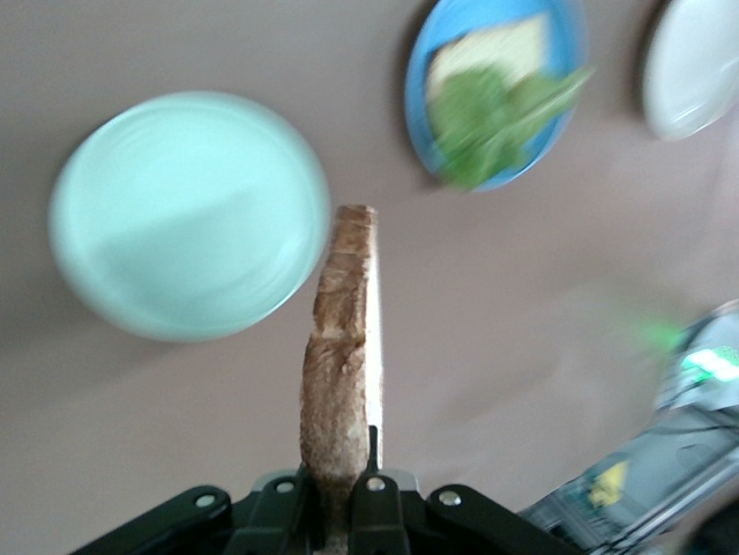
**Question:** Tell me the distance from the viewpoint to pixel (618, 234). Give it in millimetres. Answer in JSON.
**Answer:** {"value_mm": 642}

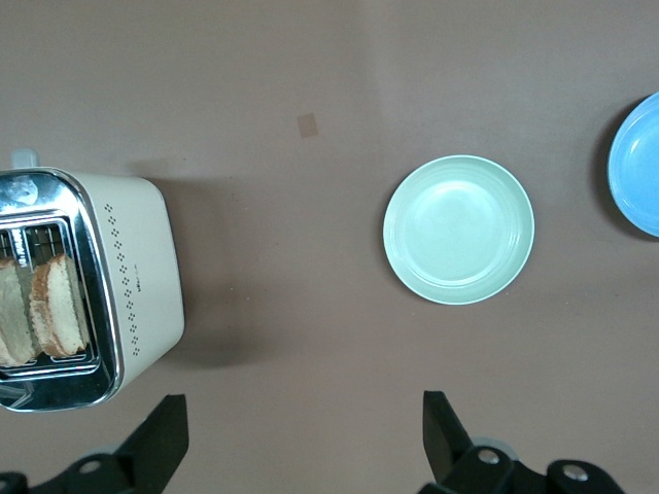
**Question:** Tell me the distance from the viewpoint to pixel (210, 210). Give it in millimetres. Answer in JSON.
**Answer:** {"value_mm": 559}

